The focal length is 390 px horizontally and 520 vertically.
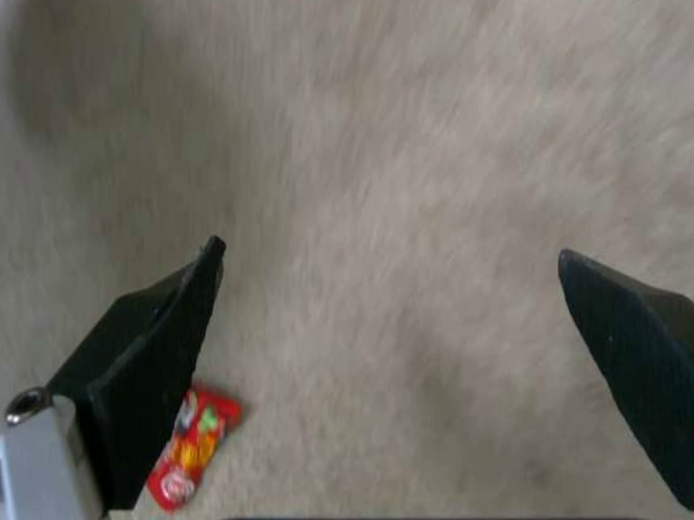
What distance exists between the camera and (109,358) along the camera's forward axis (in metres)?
0.08

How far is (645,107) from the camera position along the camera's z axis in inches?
6.81

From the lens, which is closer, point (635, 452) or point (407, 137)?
point (635, 452)

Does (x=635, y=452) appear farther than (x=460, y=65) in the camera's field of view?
No

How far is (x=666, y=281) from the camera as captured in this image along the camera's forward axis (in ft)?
0.53

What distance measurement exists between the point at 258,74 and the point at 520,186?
16.0 cm

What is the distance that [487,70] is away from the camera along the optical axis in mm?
197

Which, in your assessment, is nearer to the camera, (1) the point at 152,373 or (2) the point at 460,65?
(1) the point at 152,373

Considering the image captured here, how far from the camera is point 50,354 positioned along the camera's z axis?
0.31 meters

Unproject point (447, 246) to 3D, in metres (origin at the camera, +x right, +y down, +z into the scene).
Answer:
(0.050, -0.005, 0.191)

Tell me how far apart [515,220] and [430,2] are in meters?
0.10

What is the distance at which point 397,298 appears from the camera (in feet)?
0.64

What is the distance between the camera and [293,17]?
0.23 meters

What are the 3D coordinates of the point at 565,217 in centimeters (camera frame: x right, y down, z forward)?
(10.2, -1.5, 17.7)

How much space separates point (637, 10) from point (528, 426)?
0.516ft

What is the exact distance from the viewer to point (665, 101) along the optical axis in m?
0.17

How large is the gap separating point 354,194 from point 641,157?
0.14m
